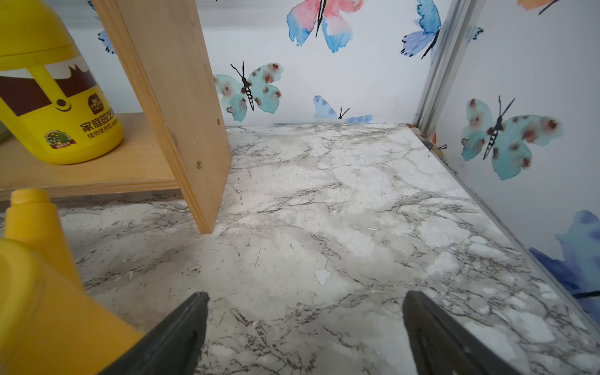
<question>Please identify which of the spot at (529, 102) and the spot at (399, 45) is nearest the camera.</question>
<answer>The spot at (529, 102).</answer>
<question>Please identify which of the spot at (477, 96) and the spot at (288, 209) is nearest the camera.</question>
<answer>The spot at (288, 209).</answer>
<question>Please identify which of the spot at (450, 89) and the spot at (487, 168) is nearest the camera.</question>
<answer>The spot at (487, 168).</answer>
